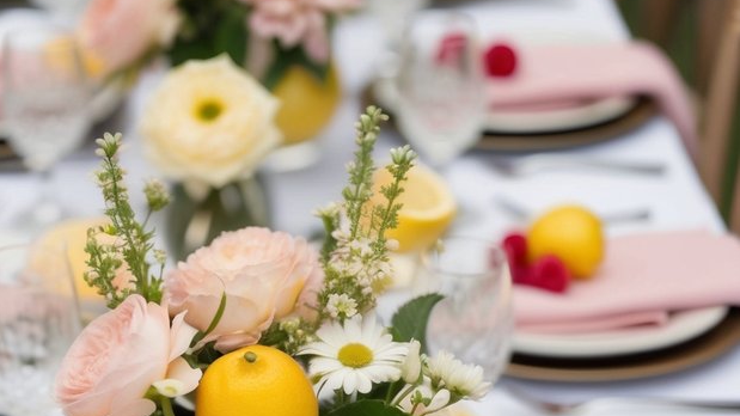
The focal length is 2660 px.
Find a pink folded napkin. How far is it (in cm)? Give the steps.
Pixel: (593, 81)
Edges: (489, 81), (686, 87)
Apparent span = √((686 - 489)² + (87 - 81)²) = 197 px
True span ≈ 16.9 cm
Distance from the camera = focal length × true span / apparent span = 2660 × 16.9 / 197 = 228.2 cm
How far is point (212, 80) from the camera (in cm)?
177.5
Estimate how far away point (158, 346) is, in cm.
122.1
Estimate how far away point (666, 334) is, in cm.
180.9
